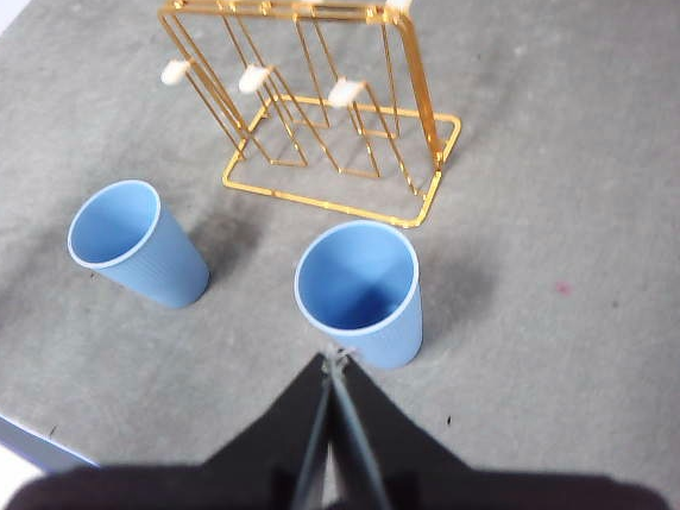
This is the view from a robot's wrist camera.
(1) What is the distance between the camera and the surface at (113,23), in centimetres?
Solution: 78.9
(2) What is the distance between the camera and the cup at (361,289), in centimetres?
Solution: 41.5
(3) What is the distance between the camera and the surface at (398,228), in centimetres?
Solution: 48.1
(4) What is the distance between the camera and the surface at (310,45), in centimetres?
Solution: 64.3
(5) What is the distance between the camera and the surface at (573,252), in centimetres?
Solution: 42.4
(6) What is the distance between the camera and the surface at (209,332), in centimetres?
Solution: 48.3
